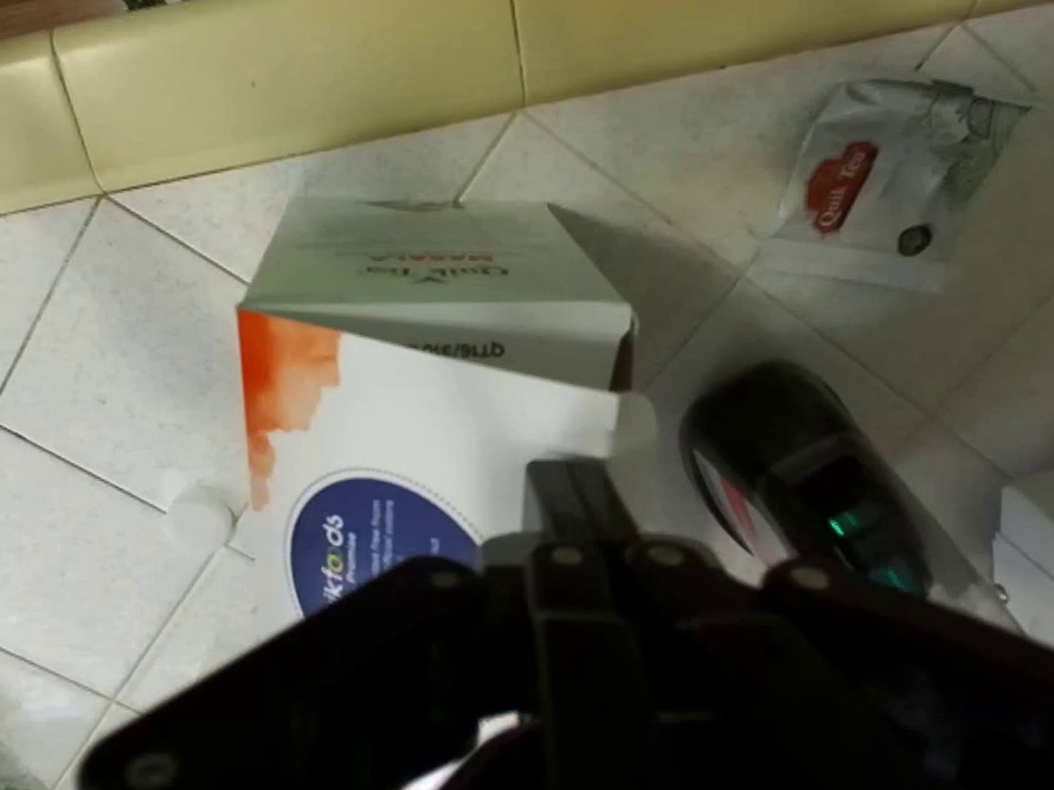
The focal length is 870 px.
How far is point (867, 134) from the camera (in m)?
0.302
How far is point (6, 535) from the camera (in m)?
0.381
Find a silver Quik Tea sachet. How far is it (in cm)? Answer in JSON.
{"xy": [881, 188], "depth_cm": 31.5}
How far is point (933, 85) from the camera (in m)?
0.285
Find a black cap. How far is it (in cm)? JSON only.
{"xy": [798, 462], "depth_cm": 28.6}
